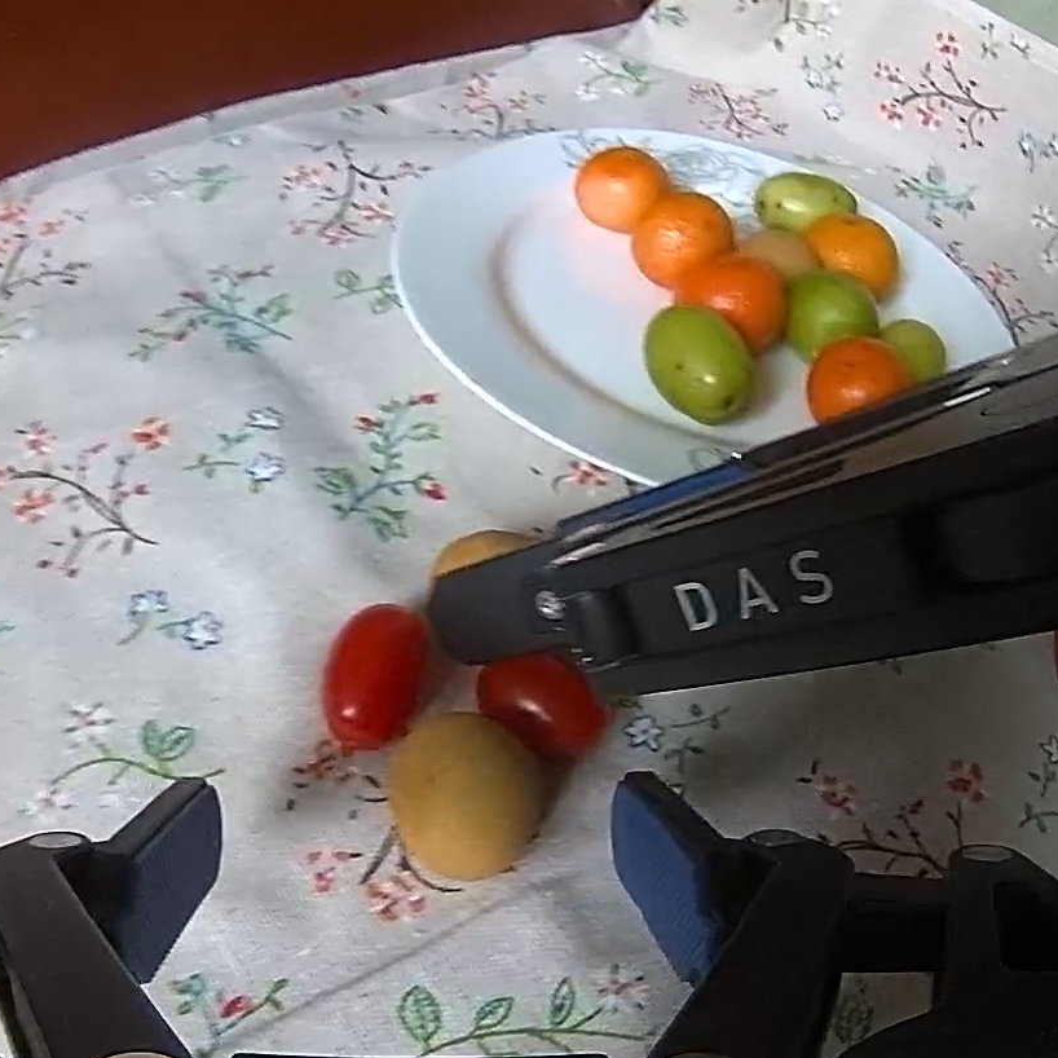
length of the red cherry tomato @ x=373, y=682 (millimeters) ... 29
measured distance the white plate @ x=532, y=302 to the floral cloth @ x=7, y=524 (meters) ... 0.160
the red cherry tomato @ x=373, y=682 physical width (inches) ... 0.8
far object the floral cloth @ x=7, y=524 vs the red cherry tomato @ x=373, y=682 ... floral cloth
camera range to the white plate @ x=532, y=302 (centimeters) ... 27.7
